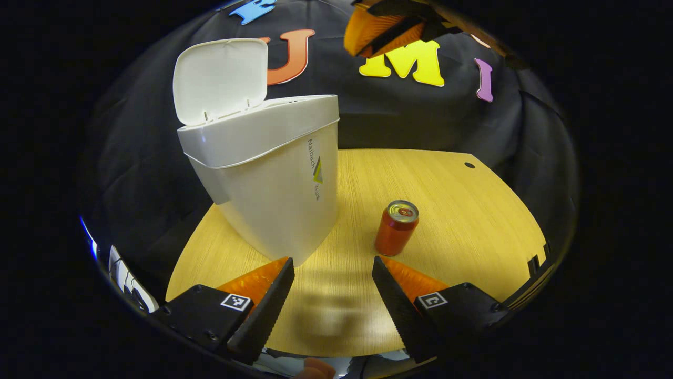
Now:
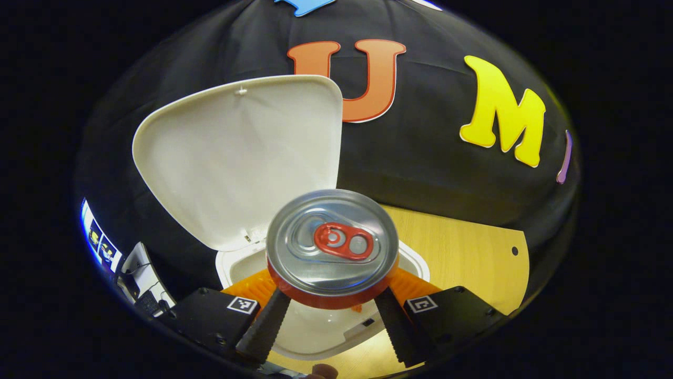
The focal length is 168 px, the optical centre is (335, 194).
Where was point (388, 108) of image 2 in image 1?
[304, 69]
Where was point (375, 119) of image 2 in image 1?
[295, 78]
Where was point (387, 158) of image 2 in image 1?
hidden
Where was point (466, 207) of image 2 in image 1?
[394, 132]
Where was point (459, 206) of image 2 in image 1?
[386, 131]
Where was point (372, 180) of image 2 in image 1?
hidden
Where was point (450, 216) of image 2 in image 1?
[384, 145]
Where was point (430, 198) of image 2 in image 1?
[357, 128]
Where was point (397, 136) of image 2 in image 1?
[313, 85]
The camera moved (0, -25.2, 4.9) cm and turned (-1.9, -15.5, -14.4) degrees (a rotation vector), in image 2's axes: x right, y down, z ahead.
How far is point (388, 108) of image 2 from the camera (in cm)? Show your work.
Match in image 1: (304, 69)
Lens distortion: too large to triangulate
Depth by eye ~ 33.6 cm
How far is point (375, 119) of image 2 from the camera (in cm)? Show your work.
Match in image 1: (295, 78)
Lens distortion: too large to triangulate
Depth by eye ~ 36.2 cm
